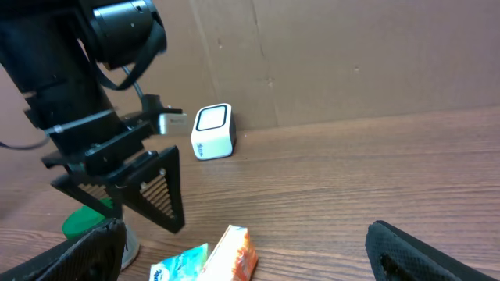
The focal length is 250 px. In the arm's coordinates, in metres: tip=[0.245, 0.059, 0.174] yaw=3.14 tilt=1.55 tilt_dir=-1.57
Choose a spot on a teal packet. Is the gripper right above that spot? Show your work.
Teal packet: pixel (181, 266)
Spot straight below the gripper: below the image
Error right in the image ≈ -0.113 m
Error up in the image ≈ 0.122 m
Image right, in the arm's axes = (cos(yaw), sin(yaw)) = (cos(3.14), sin(3.14)) = (-1.000, 0.002)
Image up, in the arm's axes = (-sin(yaw), cos(yaw)) = (-0.002, -1.000)
Move = error right × image right + error up × image up = -0.113 × (-1.000, 0.002) + 0.122 × (-0.002, -1.000) = (0.113, -0.122) m
New position = tip + move = (0.245, 0.059) + (0.113, -0.122) = (0.358, -0.063) m
Distance to move = √(0.113² + (-0.122)²) = 0.166 m
Lined up (within 0.02 m)? 0.166 ≥ 0.02, so no
